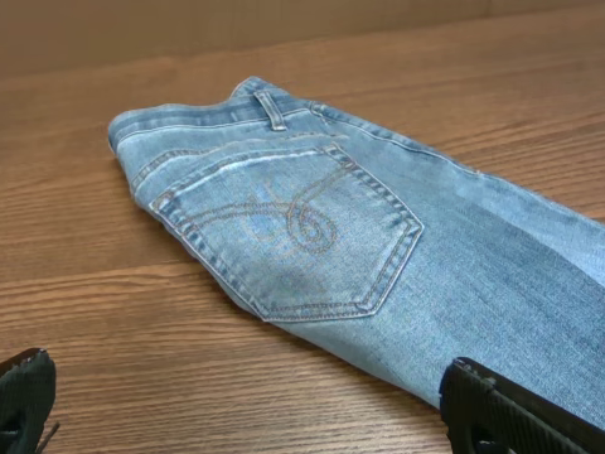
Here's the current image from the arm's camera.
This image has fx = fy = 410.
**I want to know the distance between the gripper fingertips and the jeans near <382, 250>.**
Distance is 144mm.

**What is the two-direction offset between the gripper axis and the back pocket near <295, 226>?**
It's 26mm right and 31mm down in the gripper's frame.

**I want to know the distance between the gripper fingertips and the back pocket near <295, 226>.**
Distance is 149mm.

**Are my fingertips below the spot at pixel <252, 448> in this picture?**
No.

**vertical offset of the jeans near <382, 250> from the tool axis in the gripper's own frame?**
The TCP, moving up or down in gripper coordinates to center on the jeans near <382, 250>, needs to go 35mm down.

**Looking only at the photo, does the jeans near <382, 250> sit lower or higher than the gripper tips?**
In the photo, the jeans near <382, 250> appears higher than the gripper tips.

